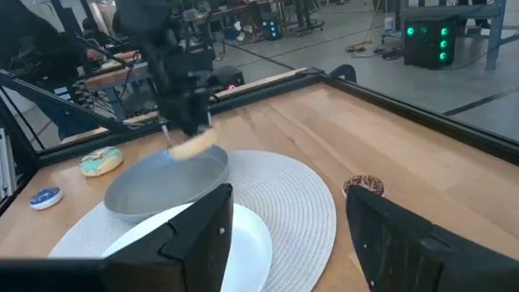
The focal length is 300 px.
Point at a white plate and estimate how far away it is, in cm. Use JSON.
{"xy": [250, 253], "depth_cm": 30.9}
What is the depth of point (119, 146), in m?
0.71
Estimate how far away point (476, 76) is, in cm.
258.8
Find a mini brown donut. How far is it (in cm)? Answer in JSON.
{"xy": [371, 180], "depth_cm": 36.8}
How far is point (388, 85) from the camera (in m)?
2.87
